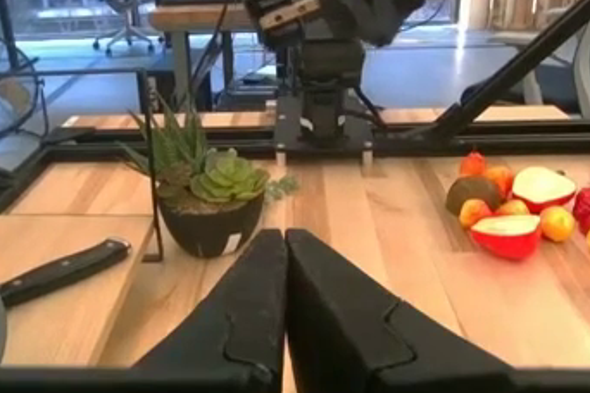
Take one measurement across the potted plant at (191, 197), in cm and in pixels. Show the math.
Real span ≈ 8.8 cm
Edges: (169, 230), (224, 152)
Span in the image = √((224 - 169)² + (230 - 152)²) = 95 px
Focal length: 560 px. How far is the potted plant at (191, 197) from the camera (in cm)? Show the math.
Depth = focal length · real span / span in the image = 560 · 8.8 / 95 = 51.9 cm
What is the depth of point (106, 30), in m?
3.916
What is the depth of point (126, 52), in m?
3.876
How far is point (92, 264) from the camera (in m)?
0.424
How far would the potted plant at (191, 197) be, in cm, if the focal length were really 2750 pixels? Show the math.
Depth = focal length · real span / span in the image = 2750 · 8.8 / 95 = 254.7 cm
